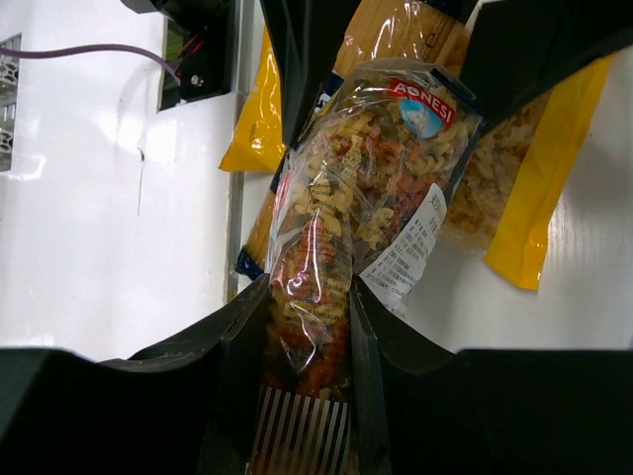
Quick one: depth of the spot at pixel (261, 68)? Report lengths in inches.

Looks like 12.8in.

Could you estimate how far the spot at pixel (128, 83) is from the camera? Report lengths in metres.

I'd estimate 0.503m.

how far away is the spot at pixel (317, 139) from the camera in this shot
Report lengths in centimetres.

14.6cm from the camera.

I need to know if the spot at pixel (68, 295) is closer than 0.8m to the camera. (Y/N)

Y

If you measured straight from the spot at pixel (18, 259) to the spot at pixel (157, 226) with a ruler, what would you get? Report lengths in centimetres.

Just about 34.4cm.

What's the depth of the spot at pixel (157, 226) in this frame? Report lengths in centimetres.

The camera is 45.3cm from the spot at pixel (157, 226).

